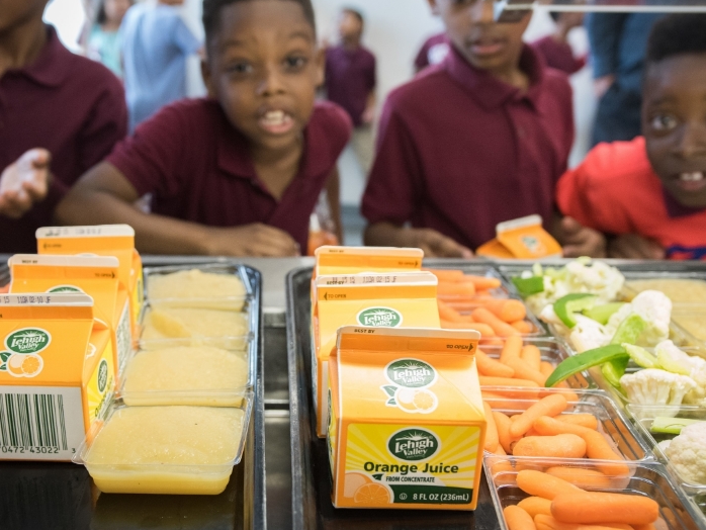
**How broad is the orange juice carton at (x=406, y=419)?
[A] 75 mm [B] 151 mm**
[A]

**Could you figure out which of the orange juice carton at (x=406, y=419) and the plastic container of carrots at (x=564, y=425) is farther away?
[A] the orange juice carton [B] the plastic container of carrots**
[B]

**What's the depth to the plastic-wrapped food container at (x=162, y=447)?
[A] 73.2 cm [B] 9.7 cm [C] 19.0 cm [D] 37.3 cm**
[D]

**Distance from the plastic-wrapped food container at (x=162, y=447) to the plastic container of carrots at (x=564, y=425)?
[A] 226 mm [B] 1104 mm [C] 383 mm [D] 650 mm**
[A]

